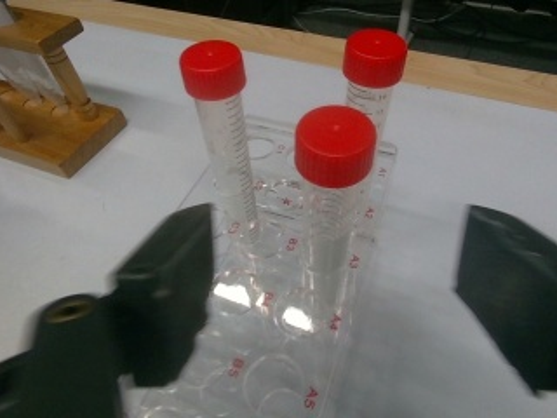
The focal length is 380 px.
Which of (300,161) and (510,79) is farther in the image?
(510,79)

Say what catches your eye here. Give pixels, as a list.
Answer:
- clear plastic rack (279, 347)

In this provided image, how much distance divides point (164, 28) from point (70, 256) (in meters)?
0.346

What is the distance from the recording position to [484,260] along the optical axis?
0.080m

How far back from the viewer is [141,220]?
24.9 centimetres

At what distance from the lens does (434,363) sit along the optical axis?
17.7cm

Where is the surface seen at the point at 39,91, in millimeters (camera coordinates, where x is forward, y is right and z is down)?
(292, -179, -88)

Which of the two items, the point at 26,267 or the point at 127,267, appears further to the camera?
the point at 26,267

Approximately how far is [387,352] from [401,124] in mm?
182

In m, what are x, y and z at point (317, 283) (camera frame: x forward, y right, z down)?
(0.132, 0.014, 0.026)

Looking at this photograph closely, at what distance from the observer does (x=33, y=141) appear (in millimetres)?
284

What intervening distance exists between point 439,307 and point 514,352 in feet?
0.429

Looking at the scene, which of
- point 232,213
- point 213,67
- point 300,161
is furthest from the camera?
point 232,213

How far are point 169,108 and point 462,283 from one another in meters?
0.292

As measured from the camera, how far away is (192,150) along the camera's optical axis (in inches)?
11.40

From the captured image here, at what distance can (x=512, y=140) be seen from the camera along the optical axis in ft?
0.895

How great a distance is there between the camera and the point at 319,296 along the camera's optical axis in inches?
5.06

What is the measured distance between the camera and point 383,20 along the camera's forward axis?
1.730 metres
